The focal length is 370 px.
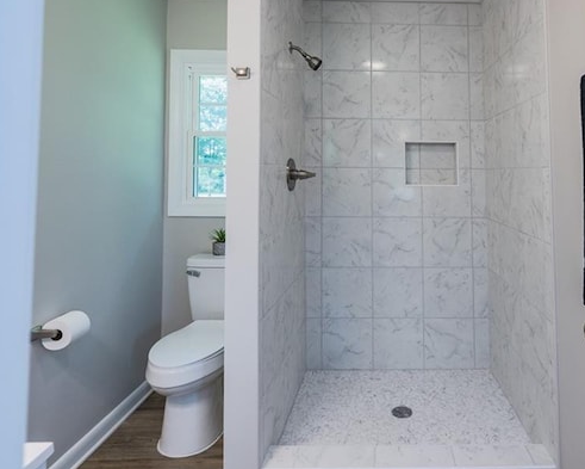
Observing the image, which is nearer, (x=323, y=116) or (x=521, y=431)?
(x=521, y=431)

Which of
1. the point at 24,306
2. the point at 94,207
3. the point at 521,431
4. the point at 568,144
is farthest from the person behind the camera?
the point at 94,207

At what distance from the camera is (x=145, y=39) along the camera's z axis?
2485 mm

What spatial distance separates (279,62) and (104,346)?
1.72 metres

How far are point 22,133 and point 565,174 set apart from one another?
1.56m

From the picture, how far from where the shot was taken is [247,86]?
4.80ft

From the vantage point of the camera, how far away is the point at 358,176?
237cm

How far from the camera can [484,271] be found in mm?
2272

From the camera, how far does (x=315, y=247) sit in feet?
7.86

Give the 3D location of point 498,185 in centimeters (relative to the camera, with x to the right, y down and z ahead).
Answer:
(117, -27, 204)

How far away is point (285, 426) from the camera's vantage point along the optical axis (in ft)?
5.85

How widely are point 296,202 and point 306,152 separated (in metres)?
0.43

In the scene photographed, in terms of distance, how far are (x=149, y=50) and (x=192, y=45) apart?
0.31 meters

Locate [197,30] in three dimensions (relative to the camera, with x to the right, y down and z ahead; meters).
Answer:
(-0.64, -1.39, 2.70)

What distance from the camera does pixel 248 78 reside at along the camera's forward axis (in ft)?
4.79

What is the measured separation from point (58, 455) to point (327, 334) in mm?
1477

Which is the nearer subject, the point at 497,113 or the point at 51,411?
the point at 51,411

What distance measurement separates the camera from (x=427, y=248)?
2328mm

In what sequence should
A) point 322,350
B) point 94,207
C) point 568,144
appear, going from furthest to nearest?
point 322,350 → point 94,207 → point 568,144

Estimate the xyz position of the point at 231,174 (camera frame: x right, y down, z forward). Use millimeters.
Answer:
(-226, -225, 1463)

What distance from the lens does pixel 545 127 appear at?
4.74ft

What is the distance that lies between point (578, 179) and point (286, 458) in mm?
1527
